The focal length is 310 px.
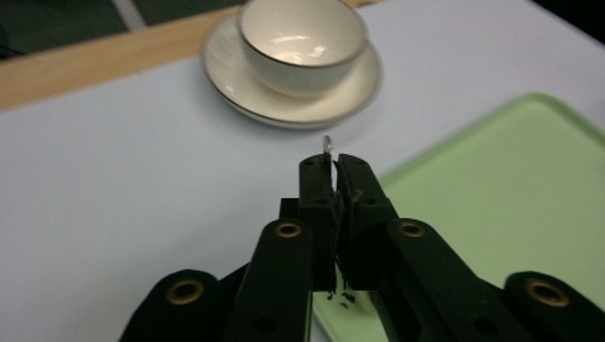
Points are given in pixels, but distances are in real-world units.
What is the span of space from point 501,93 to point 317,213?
1.294 ft

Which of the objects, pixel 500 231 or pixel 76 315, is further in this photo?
pixel 500 231

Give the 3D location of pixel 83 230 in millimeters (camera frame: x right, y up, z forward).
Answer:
(-162, -43, 227)

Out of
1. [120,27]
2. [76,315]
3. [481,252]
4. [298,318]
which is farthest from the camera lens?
[120,27]

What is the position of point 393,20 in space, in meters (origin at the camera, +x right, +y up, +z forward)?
(0.125, 0.210, 0.428)

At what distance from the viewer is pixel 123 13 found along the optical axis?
1.27 meters

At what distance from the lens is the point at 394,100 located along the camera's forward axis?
1.126 ft

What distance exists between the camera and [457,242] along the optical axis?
257mm

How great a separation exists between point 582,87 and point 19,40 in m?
1.69

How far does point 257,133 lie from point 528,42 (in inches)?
16.91

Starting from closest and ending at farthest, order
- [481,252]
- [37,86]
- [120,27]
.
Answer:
[481,252] → [37,86] → [120,27]

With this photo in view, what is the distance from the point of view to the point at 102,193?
9.59 inches

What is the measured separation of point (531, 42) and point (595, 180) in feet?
0.79

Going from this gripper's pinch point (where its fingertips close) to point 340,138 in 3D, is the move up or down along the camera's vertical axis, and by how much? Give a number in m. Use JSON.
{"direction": "up", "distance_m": 0.039}

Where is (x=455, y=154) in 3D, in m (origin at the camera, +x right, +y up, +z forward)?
(0.153, 0.017, 0.308)

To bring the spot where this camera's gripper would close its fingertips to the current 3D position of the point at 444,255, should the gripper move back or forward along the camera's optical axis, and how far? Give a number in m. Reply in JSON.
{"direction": "back", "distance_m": 0.049}

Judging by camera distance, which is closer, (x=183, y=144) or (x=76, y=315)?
(x=76, y=315)

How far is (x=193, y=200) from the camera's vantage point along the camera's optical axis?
251mm

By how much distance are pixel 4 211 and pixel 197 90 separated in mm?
181

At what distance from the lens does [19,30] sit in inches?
47.53

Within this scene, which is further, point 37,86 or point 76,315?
point 37,86

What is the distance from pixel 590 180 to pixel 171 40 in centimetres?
49.0

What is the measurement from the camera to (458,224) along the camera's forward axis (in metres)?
0.27

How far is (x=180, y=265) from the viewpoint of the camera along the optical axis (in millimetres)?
223

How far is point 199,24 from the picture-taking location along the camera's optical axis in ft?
1.31

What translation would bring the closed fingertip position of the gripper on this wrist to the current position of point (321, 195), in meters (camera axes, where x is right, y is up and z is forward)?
(-0.004, 0.001, -0.028)

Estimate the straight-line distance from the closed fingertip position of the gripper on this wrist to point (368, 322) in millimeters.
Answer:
145
